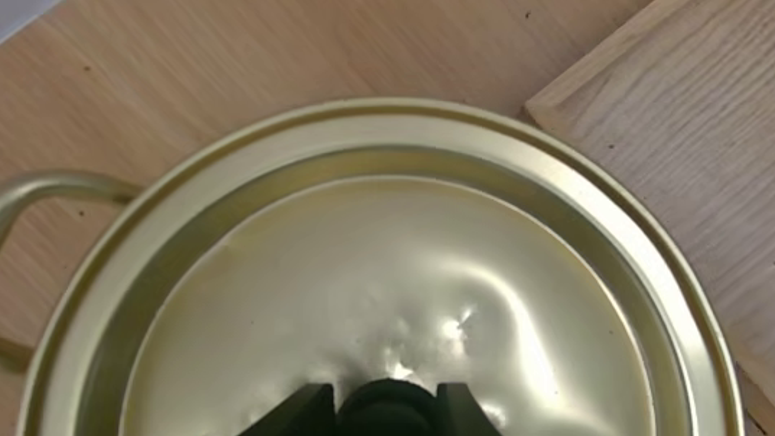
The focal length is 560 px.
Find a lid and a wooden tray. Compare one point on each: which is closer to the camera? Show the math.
Lid: at (347, 243), depth ≈ 14.5 cm
Wooden tray: at (739, 103), depth ≈ 22.1 cm
Depths: 14.5 < 22.1
Answer: lid
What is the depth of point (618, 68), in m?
0.217
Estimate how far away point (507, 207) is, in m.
0.145
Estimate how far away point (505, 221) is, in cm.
14.5
